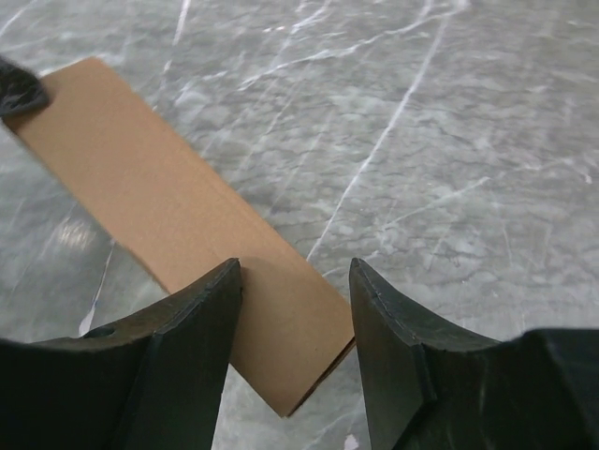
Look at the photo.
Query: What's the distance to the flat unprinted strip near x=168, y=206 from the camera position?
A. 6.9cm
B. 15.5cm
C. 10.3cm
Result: B. 15.5cm
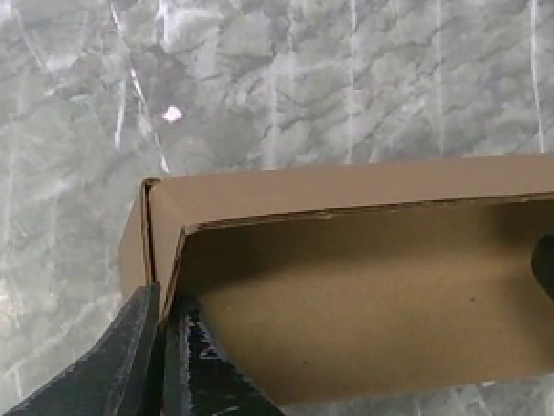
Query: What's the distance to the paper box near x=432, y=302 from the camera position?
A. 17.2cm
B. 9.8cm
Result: A. 17.2cm
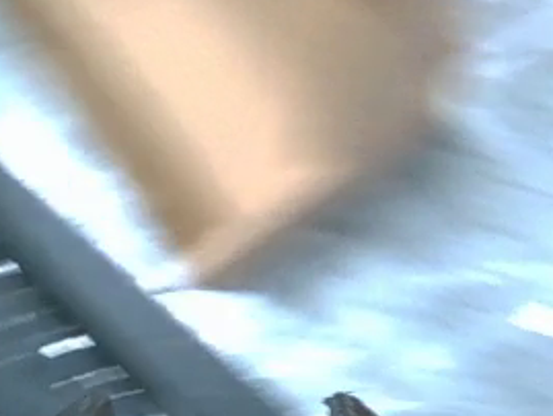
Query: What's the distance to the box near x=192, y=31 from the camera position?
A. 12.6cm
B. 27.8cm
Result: B. 27.8cm
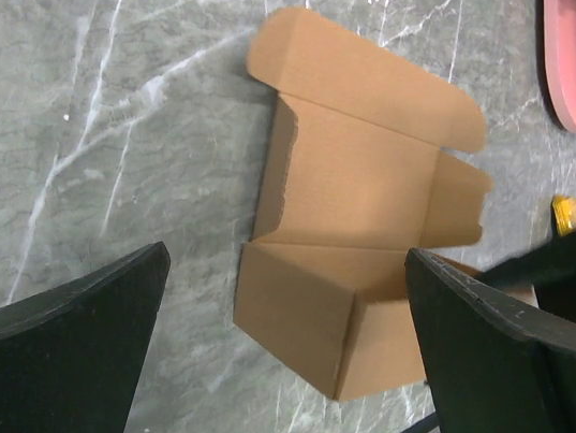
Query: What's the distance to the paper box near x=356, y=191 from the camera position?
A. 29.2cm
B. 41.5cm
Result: A. 29.2cm
